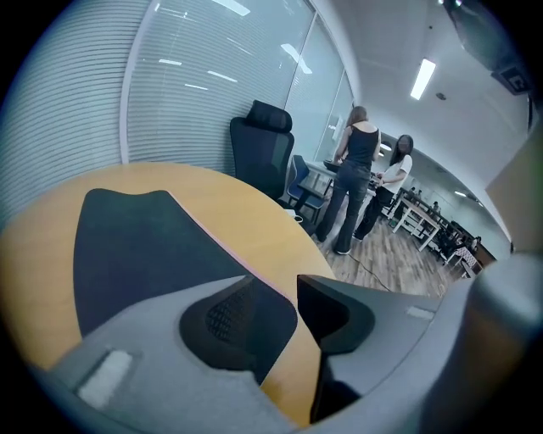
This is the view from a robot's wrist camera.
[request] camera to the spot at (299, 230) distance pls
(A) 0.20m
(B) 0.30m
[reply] (B)
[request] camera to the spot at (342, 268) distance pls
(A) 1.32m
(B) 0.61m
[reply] (A)
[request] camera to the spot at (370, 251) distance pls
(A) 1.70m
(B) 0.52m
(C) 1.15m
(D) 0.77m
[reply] (A)
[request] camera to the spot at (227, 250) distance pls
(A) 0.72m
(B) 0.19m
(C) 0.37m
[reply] (B)
